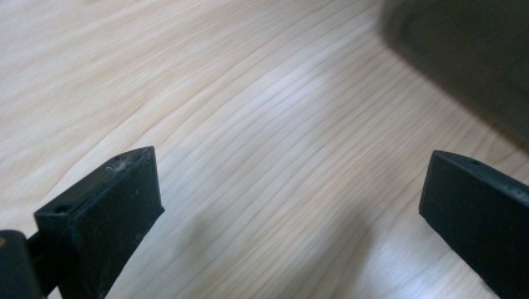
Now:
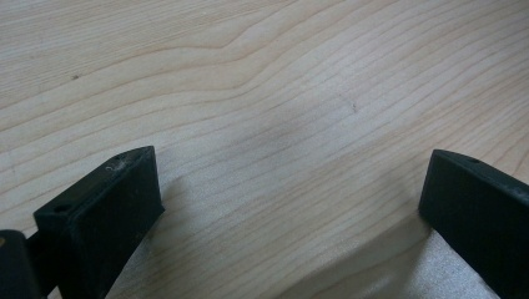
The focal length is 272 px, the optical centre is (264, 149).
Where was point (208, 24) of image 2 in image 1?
[28, 172]
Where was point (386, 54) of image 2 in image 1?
[216, 172]
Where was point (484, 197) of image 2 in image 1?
on the gripper
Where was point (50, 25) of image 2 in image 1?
out of view
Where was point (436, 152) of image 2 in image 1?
on the gripper
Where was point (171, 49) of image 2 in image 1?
out of view
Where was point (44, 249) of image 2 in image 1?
on the gripper
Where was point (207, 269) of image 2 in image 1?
out of view
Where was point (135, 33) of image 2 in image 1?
out of view
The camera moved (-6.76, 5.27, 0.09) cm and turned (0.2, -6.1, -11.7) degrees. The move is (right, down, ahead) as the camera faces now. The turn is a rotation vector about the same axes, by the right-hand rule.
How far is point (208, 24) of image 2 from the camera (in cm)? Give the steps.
In image 1: (28, 172)
Lens distortion: small
Corrected for the turn = (28, 172) rotated by (-0.2, 6.1, 11.7) degrees = (75, 129)
Parallax in x = 75 − 208 = -133 px
Pixels from centre = 75 − 264 = -189 px
Depth = (focal length × move right − pixels from centre × move ahead) ÷ parallax = (272 × (-6.76) − (-189) × 0.09) ÷ (-133) = (-1838.72 − (-17.01)) ÷ (-133) = -1821.71 ÷ (-133) = 13.7 cm
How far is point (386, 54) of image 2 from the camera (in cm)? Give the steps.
In image 1: (216, 172)
Lens distortion: small
Corrected for the turn = (216, 172) rotated by (-0.2, 6.1, 11.7) degrees = (242, 165)
Parallax in x = 242 − 386 = -144 px
Pixels from centre = 242 − 264 = -22 px
Depth = (focal length × move right − pixels from centre × move ahead) ÷ parallax = (272 × (-6.76) − (-22) × 0.09) ÷ (-144) = (-1838.72 − (-1.98)) ÷ (-144) = -1836.74 ÷ (-144) = 12.8 cm
